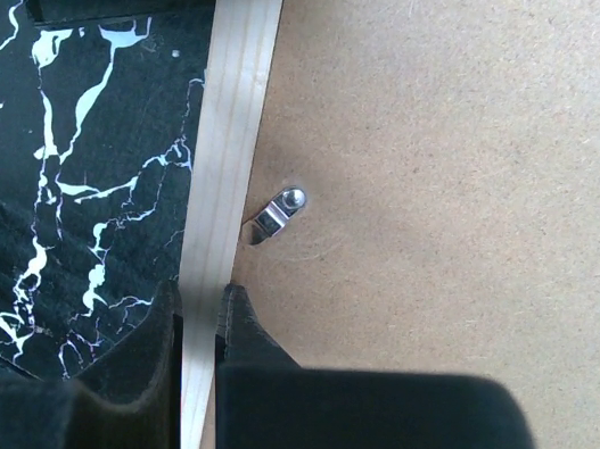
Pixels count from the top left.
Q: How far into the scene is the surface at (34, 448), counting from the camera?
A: 2.8 centimeters
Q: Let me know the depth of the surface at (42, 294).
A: 24.9 centimeters
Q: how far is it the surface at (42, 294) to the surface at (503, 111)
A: 23.2 centimeters
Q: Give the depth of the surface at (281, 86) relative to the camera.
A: 19.0 centimeters
